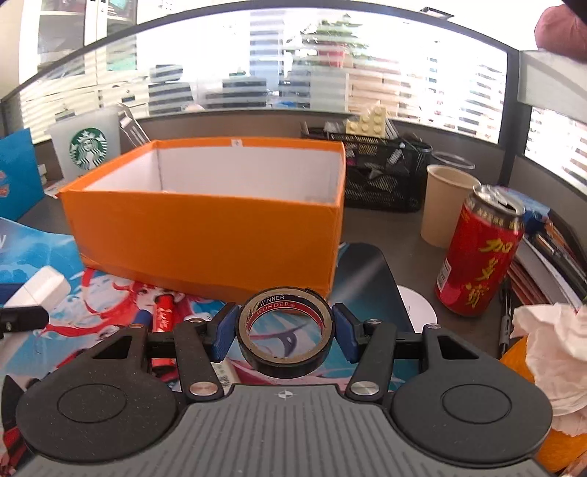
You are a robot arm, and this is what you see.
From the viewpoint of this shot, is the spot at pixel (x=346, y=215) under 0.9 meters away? Yes
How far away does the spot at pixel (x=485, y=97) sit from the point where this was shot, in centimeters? ~36.3 centimeters
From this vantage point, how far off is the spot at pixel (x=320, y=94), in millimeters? ~435 millimeters
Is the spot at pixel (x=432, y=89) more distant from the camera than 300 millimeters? Yes
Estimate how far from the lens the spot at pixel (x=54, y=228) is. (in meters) ~0.364 meters
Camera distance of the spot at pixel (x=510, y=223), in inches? ~6.4 inches
